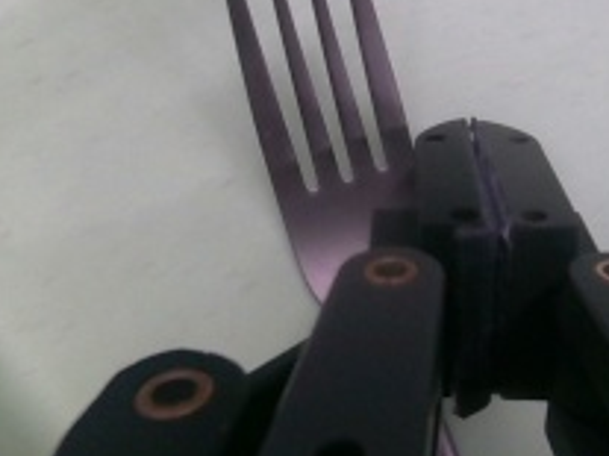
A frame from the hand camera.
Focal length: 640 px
Work out whether the metal fork near (304, 75) or pixel (360, 372) is the more distant one. Answer: The metal fork near (304, 75).
Work out whether pixel (578, 133) or pixel (557, 230) is the more distant one. Answer: Pixel (578, 133).
Work out whether pixel (513, 351) or pixel (169, 301) is the more distant one. Answer: Pixel (169, 301).
Camera distance of pixel (342, 51)? In inches, please. Answer: About 4.3 inches.
Can you estimate how far the metal fork near (304, 75) is from pixel (342, 51)? In inches, please. Answer: About 0.3 inches.
